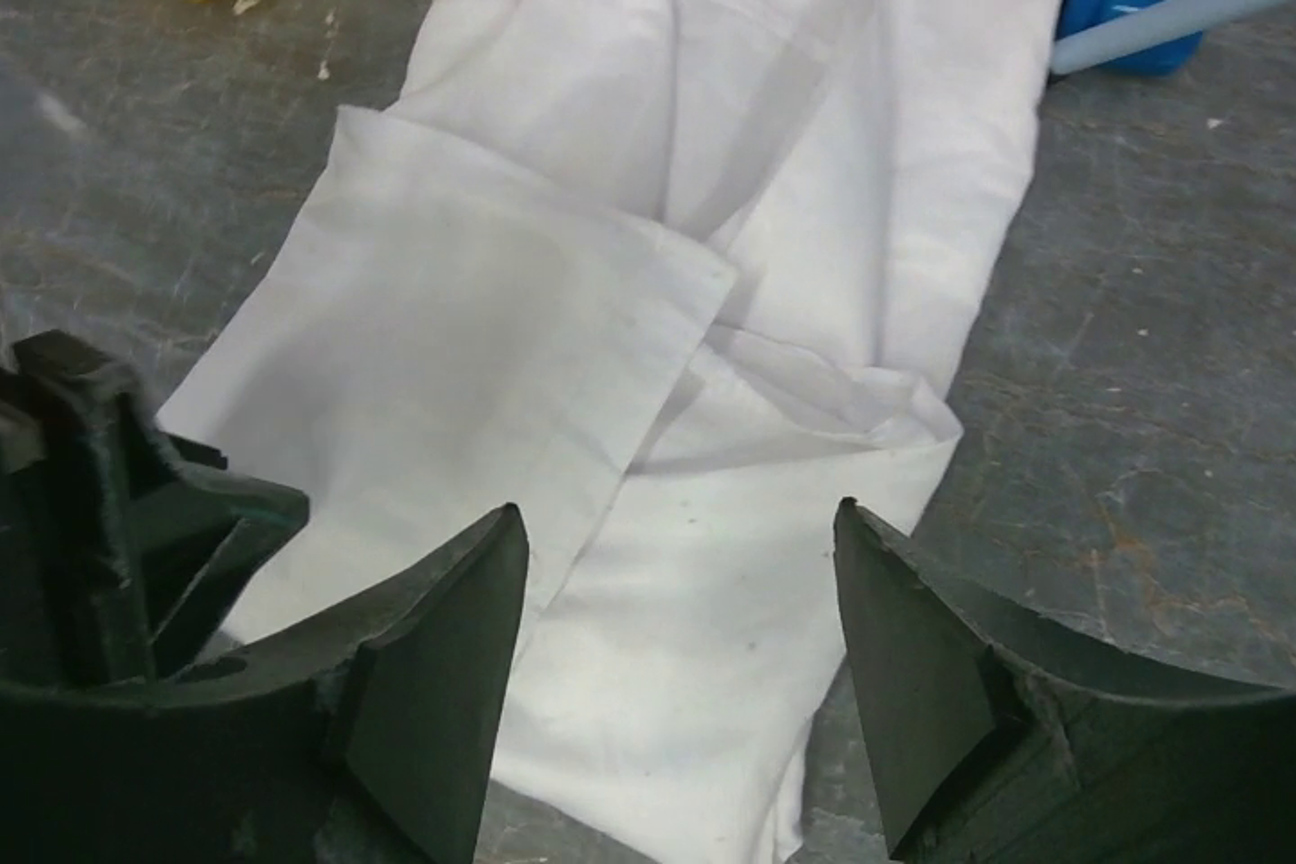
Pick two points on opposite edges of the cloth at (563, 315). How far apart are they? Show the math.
True size ≈ 25.4 cm
Edges: (301, 213), (946, 465)
Size in pixels = √((946 - 301)² + (465 - 213)²) = 692 px
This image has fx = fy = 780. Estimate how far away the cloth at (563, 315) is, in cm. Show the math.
Distance from the camera = focal length × true size / size in pixels = 780 × 25.4 / 692 = 28.6 cm
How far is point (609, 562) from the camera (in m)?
0.271
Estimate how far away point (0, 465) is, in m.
0.141
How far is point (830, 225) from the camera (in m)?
0.291
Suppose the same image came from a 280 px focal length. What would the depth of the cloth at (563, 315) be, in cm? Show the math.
Distance from the camera = focal length × true size / size in pixels = 280 × 25.4 / 692 = 10.3 cm
